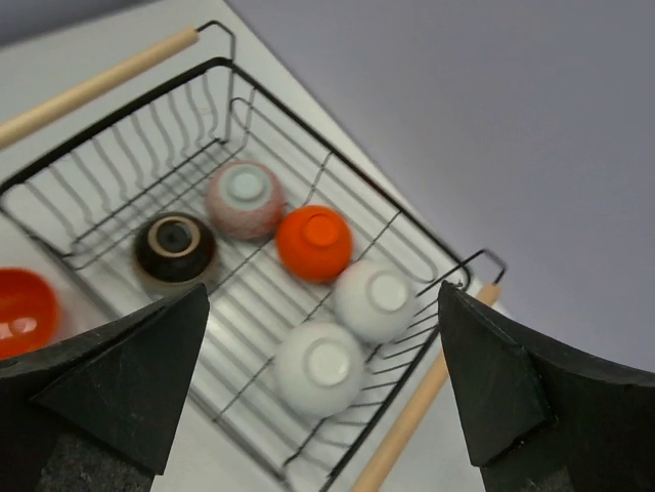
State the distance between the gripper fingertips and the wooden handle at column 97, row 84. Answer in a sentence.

The separation between the fingertips and the wooden handle at column 97, row 84 measures 39.0 cm.

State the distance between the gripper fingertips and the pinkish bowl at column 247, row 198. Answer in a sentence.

The separation between the fingertips and the pinkish bowl at column 247, row 198 measures 39.9 cm.

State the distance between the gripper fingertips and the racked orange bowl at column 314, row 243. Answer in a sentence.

The separation between the fingertips and the racked orange bowl at column 314, row 243 measures 37.4 cm.

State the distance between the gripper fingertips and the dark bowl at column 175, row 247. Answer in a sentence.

The separation between the fingertips and the dark bowl at column 175, row 247 measures 37.0 cm.

